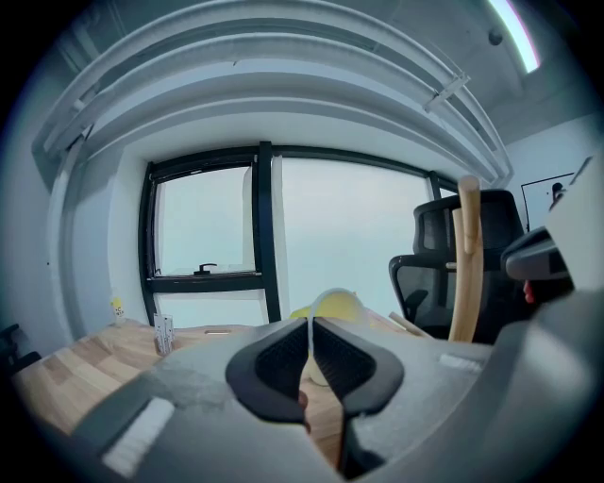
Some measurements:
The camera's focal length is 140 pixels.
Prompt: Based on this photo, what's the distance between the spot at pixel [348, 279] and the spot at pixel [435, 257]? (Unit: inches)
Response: 27.6 in

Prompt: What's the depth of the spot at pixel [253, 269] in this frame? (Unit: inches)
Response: 31.9 in

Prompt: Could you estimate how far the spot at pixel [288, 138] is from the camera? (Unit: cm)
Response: 78.7 cm

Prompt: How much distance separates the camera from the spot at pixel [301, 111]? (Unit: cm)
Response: 59.5 cm

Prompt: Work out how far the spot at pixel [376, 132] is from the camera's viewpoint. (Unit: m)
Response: 0.721 m

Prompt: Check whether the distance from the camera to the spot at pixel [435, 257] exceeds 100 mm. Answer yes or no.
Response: yes

